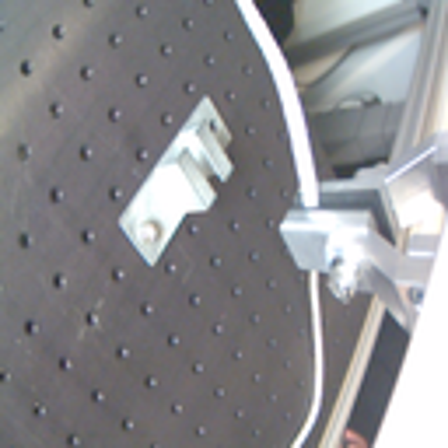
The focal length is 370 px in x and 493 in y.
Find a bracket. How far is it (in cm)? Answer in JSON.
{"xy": [180, 180], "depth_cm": 21.2}
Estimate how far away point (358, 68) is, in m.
0.951
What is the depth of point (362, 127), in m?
0.884
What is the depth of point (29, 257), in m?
0.178
